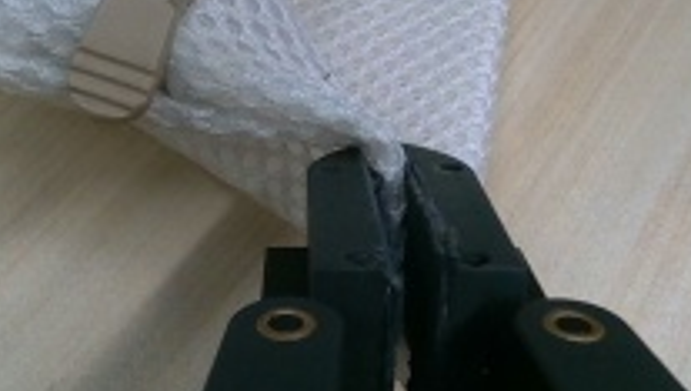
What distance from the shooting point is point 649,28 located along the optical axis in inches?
6.15

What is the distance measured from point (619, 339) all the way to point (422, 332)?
0.071ft

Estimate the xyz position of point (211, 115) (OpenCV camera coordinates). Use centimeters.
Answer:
(-1.8, -1.1, 9.9)

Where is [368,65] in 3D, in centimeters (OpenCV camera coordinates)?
(0.4, -2.3, 12.8)

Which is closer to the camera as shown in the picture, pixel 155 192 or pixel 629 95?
pixel 155 192

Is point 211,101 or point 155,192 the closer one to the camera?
point 211,101

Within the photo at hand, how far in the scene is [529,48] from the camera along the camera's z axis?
14.9cm

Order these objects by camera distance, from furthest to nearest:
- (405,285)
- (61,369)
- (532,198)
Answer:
1. (532,198)
2. (61,369)
3. (405,285)

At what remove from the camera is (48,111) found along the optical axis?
0.127 metres

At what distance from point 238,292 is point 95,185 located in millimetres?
31

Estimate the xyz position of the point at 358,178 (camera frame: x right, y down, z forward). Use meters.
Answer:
(0.002, -0.002, 0.090)

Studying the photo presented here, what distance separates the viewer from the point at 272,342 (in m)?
0.066

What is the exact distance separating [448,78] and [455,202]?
0.048 m

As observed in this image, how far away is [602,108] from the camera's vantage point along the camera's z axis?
0.146 meters

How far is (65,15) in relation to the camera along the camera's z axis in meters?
0.104

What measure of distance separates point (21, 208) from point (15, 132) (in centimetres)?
1.5

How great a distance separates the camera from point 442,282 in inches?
2.97

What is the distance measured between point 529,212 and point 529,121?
0.019 metres

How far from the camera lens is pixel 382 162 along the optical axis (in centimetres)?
9.5

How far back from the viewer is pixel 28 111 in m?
0.126

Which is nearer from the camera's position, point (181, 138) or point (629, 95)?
point (181, 138)

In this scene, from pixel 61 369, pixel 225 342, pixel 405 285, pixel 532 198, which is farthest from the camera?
pixel 532 198
